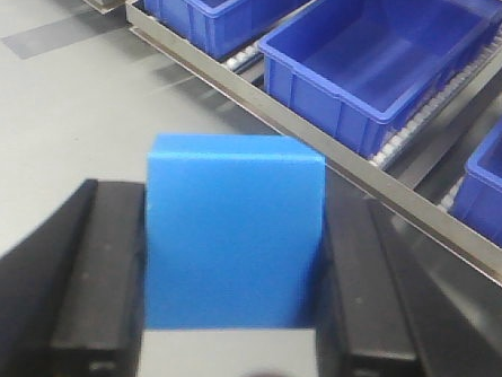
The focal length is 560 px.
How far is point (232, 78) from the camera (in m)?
1.388
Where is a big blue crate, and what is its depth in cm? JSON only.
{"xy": [354, 63], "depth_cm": 142.4}
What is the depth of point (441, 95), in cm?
138.3
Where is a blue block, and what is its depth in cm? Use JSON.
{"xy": [235, 207], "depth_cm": 10.4}
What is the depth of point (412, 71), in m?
1.411
